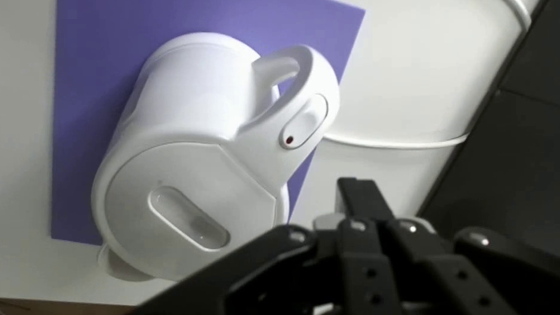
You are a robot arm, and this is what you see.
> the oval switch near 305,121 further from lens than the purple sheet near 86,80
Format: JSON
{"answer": false}
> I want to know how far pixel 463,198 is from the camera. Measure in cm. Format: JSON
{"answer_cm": 50.2}
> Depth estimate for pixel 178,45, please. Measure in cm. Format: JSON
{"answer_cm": 37.2}
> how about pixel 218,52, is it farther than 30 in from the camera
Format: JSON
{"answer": false}
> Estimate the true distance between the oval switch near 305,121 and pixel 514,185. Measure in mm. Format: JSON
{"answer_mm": 351}
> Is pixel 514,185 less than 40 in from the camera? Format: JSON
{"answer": true}
